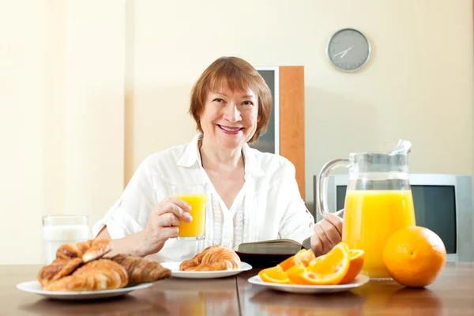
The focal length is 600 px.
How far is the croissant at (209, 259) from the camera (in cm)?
123.1
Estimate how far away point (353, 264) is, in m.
1.02
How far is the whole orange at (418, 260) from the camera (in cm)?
105.0
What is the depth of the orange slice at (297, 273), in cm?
100.4
